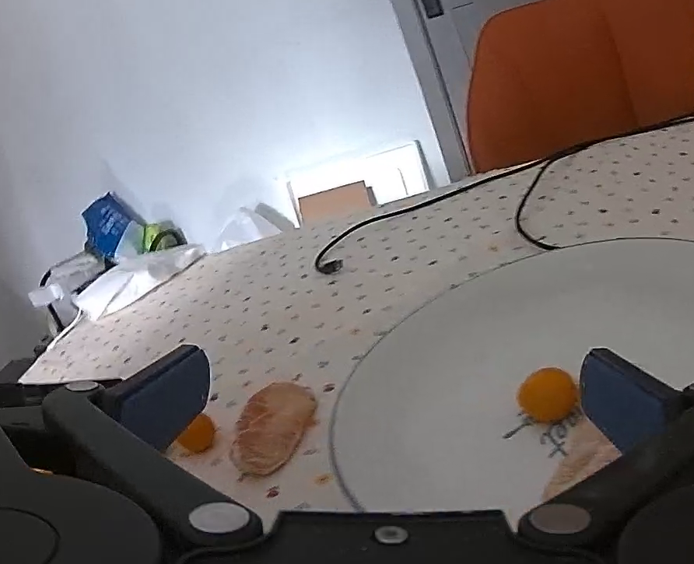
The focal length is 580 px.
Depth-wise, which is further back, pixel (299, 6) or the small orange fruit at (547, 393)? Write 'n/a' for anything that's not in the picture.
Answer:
pixel (299, 6)
